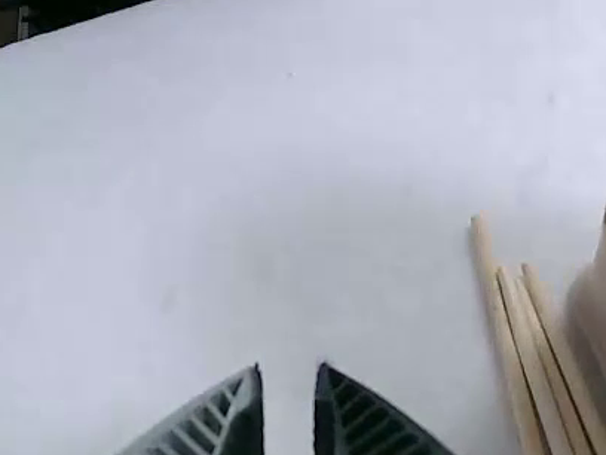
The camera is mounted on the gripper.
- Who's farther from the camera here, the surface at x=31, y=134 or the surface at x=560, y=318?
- Of the two, the surface at x=31, y=134 and the surface at x=560, y=318, the farther is the surface at x=31, y=134.
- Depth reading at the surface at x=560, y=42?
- From the viewpoint of this photo, the surface at x=560, y=42 is 289 millimetres away.
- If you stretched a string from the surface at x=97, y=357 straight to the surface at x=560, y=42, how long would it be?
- The segment joining the surface at x=97, y=357 and the surface at x=560, y=42 has a length of 228 millimetres.
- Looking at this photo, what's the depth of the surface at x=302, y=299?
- Along the camera's viewing axis, the surface at x=302, y=299 is 241 millimetres out.
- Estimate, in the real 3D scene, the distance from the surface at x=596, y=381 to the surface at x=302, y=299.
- From the surface at x=596, y=381 to the surface at x=302, y=299 it is 99 millimetres.
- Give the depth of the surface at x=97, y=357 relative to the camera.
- From the viewpoint of this photo, the surface at x=97, y=357 is 245 millimetres away.
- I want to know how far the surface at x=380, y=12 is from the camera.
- The image puts the surface at x=380, y=12 at a depth of 323 millimetres.
